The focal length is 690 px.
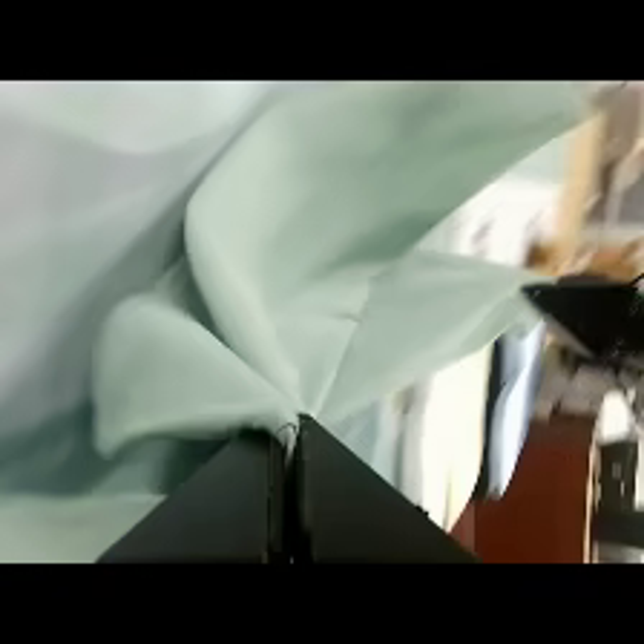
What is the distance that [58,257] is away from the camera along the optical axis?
0.29m

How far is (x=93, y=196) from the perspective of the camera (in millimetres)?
303

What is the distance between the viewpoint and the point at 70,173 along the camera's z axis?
291 mm

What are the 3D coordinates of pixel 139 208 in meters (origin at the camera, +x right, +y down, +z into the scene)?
(-0.076, -0.059, 0.328)

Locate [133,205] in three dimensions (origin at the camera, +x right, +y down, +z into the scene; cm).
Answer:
(-7.8, -6.0, 32.5)

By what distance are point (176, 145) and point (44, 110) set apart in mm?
78

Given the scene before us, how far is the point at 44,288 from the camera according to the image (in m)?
0.29

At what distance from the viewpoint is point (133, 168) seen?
1.049 feet

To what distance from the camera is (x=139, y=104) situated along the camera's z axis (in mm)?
314

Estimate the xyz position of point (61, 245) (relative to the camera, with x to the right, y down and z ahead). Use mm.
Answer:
(-101, -37, 294)

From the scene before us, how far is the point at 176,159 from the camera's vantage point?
343 mm

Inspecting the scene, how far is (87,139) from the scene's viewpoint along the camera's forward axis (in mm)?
295

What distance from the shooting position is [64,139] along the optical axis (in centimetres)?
28.5
